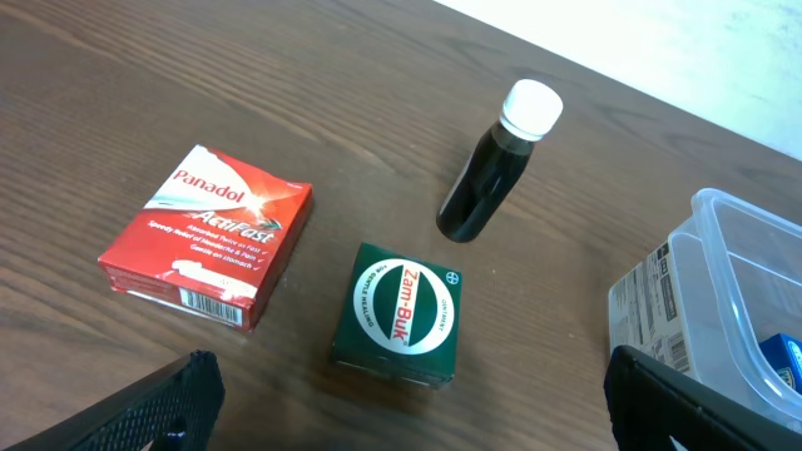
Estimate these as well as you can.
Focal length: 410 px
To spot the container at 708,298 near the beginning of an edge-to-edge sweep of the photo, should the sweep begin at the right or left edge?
right
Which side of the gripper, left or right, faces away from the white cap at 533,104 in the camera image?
left
